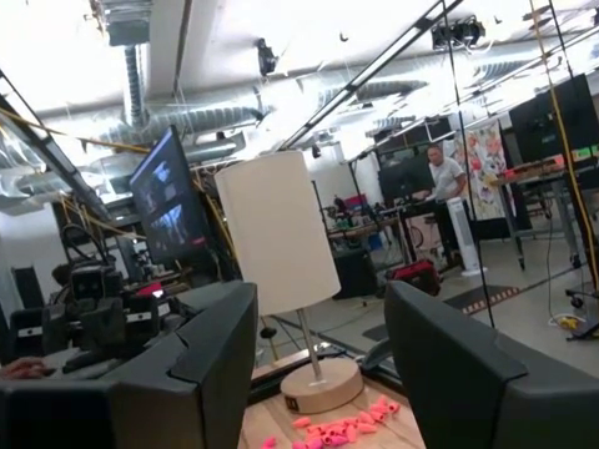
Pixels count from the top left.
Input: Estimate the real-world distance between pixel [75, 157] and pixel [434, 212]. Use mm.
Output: 4054 millimeters
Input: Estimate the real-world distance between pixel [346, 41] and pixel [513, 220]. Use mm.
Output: 2553 millimeters
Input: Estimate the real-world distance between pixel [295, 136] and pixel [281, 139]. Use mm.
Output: 176 millimeters
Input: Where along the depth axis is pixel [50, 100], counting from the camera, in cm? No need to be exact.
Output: 390 centimeters
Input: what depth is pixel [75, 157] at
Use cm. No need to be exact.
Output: 440 centimeters
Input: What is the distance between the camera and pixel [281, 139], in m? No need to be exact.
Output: 5.12 meters
